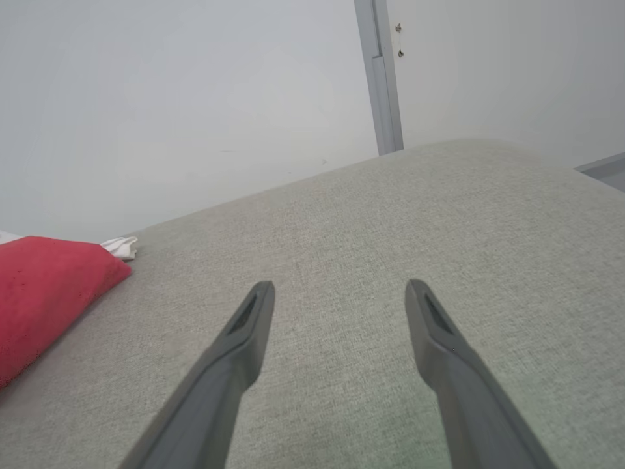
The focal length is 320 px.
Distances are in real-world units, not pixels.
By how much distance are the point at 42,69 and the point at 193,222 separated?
32.0 centimetres

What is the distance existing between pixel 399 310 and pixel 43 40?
56.0 centimetres

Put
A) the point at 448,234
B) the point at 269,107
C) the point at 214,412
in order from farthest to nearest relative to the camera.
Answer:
the point at 269,107, the point at 448,234, the point at 214,412

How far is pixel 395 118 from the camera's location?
1.999 ft

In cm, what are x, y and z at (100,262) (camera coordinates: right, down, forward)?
(-17.4, 2.3, 27.3)

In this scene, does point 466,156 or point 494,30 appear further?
point 494,30

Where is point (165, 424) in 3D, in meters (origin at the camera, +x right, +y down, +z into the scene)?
(-0.028, 0.037, 0.063)

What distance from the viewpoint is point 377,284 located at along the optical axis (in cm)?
21.6

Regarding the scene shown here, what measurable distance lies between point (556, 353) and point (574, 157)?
0.863 m

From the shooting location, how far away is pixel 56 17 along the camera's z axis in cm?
41.8

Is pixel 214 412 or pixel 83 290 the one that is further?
pixel 83 290

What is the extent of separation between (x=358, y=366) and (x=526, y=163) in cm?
28.7

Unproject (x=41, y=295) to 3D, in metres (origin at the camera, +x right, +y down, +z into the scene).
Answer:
(-0.191, 0.043, 0.233)

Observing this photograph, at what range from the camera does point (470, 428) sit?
0.059 m

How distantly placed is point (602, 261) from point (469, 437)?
0.207 m

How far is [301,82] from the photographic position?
0.516 meters

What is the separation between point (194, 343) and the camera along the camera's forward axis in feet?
0.694

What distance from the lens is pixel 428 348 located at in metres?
0.080

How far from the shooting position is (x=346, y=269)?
0.234m

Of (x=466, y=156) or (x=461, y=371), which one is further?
(x=466, y=156)

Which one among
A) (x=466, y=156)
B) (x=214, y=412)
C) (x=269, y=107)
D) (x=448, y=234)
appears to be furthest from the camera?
(x=269, y=107)

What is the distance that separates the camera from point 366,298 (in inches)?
8.20

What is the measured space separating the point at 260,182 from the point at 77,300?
368 mm
